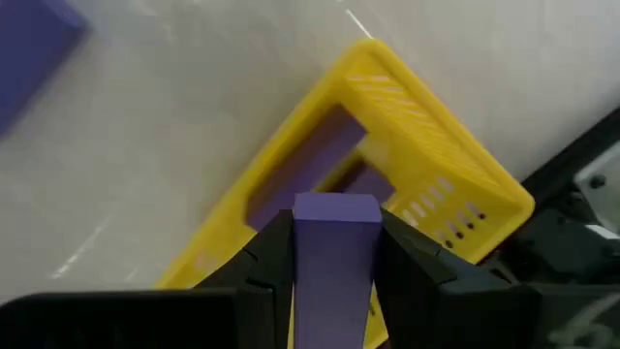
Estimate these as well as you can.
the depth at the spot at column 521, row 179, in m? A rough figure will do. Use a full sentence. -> In this image, the depth of the spot at column 521, row 179 is roughly 0.20m.
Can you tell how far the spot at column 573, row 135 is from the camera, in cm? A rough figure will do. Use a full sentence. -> The distance from the camera to the spot at column 573, row 135 is 19cm.
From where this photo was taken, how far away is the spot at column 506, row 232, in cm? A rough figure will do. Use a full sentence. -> From the lens, the spot at column 506, row 232 is about 14cm away.
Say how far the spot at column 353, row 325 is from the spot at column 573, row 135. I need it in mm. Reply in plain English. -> Straight-line distance, the spot at column 353, row 325 to the spot at column 573, row 135: 187mm.
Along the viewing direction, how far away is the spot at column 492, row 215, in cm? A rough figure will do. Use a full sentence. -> Along the camera's viewing axis, the spot at column 492, row 215 is 15cm out.
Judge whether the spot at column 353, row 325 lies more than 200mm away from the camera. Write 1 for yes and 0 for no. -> 0
